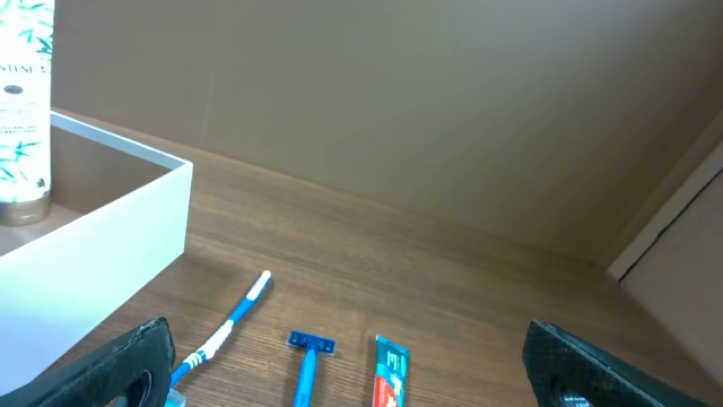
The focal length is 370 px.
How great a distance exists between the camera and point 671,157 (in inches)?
23.38

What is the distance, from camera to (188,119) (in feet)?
1.922

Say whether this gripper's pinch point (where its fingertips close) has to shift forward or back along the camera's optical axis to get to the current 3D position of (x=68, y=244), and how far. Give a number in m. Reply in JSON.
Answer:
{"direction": "forward", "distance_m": 0.121}

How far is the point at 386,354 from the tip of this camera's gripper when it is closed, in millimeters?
253

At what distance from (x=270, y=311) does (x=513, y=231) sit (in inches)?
19.21

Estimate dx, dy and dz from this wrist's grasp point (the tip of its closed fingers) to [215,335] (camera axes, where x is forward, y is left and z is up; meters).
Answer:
(0.193, 0.113, -0.070)

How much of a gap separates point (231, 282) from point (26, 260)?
183mm

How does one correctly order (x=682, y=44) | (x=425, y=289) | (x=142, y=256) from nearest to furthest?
(x=142, y=256), (x=425, y=289), (x=682, y=44)

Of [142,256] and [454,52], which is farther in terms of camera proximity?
[454,52]

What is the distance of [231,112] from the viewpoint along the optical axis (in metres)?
0.579

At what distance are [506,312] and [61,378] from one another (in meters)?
0.477

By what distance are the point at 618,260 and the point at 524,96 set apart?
1.229 ft

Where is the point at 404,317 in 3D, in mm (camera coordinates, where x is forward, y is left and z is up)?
(394, -50, -123)

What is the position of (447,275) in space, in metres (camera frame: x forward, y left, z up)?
(0.496, -0.122, -0.099)

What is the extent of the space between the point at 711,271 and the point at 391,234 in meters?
0.467

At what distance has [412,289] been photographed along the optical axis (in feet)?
1.451

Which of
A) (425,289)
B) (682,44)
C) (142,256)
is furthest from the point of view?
(682,44)

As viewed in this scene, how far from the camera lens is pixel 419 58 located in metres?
0.535

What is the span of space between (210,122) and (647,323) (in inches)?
29.43

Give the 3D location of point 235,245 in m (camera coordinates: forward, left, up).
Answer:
(0.411, 0.138, -0.049)

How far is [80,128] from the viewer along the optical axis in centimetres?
34.0

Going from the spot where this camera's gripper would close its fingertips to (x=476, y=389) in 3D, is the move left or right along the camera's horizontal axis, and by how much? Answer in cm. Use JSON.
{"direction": "right", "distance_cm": 10.9}

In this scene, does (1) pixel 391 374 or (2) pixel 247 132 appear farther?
(2) pixel 247 132

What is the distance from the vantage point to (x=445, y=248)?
564mm

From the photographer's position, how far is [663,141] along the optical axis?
0.583m

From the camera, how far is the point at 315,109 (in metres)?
0.573
